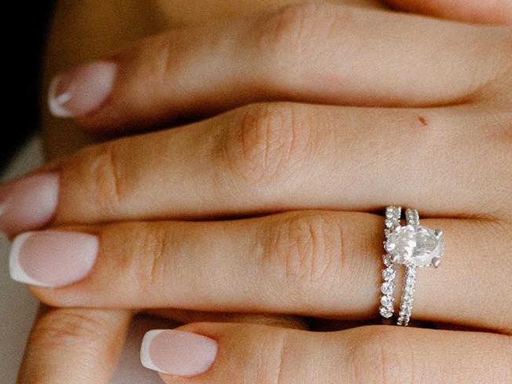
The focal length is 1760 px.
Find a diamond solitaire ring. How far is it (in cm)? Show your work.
Pixel: (407, 257)
Opposite edges: (398, 323), (414, 209)
Apparent size = √((414 - 398)² + (323 - 209)²) = 115 px
Physical size ≈ 1.9 cm
Depth = focal length · physical size / apparent size = 1760 · 1.9 / 115 = 29.1 cm
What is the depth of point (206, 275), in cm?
30.0
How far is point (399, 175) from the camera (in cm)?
29.8
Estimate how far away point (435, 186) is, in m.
0.298
